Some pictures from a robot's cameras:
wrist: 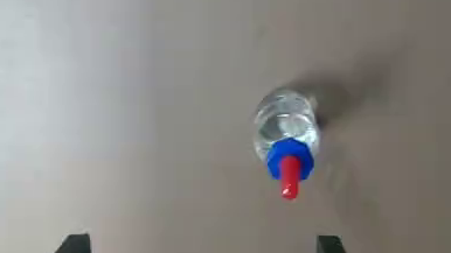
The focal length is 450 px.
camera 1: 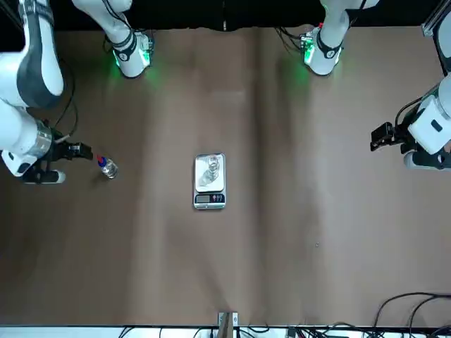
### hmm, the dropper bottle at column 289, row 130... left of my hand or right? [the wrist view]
right

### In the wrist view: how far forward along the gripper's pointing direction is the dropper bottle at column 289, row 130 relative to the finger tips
214 millimeters

